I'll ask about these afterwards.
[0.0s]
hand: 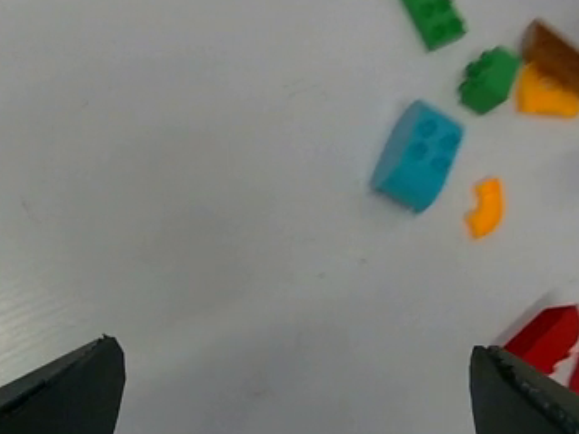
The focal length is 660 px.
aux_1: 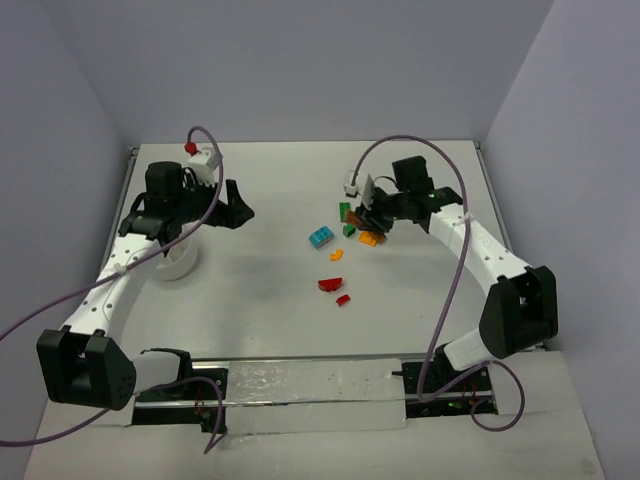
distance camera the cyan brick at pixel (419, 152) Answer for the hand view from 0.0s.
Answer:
37.5 cm
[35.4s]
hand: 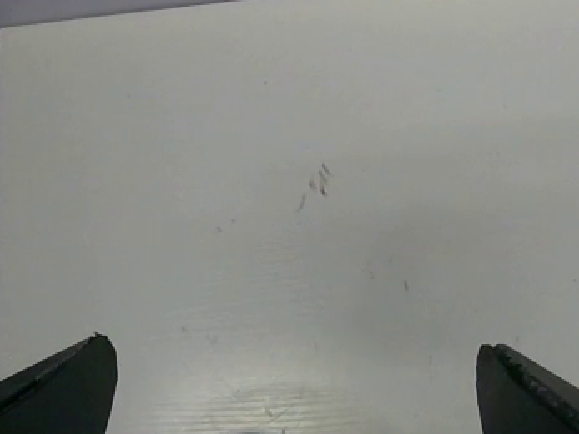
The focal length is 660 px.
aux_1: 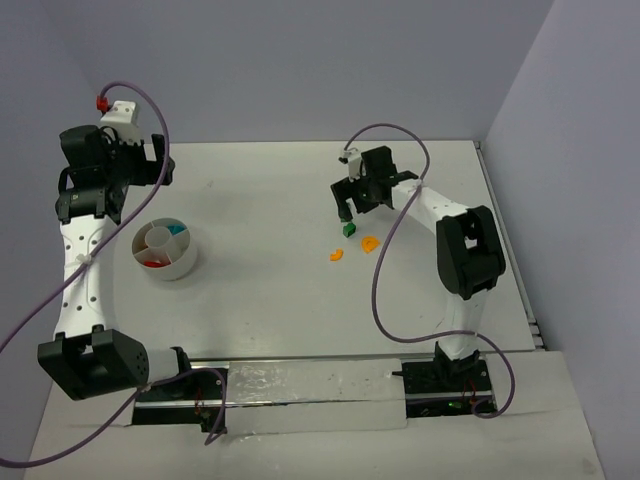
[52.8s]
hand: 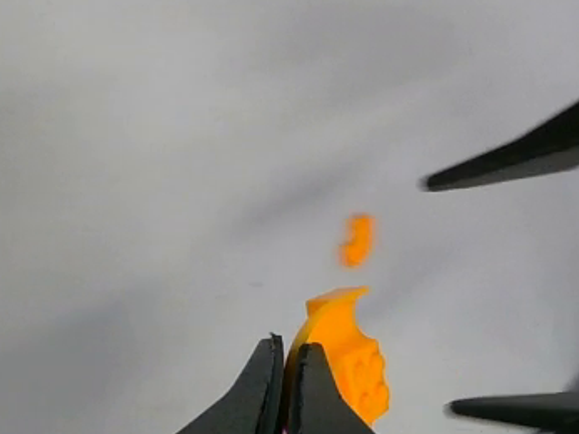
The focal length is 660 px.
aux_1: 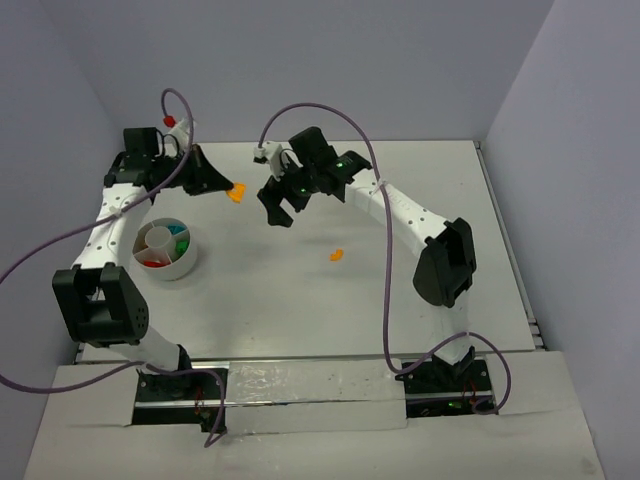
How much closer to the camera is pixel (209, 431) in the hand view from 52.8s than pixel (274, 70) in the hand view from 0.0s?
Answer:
31.1 cm
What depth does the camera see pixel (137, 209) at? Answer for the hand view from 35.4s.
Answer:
49.7 cm
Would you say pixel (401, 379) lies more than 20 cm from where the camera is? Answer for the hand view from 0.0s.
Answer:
yep
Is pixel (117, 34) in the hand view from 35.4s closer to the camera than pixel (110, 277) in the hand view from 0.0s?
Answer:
nope
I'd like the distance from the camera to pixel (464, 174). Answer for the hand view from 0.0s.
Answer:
42.8 cm
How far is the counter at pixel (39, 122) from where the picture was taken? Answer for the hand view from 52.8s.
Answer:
35.0 cm
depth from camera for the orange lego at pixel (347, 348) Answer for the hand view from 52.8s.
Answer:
15.9 cm
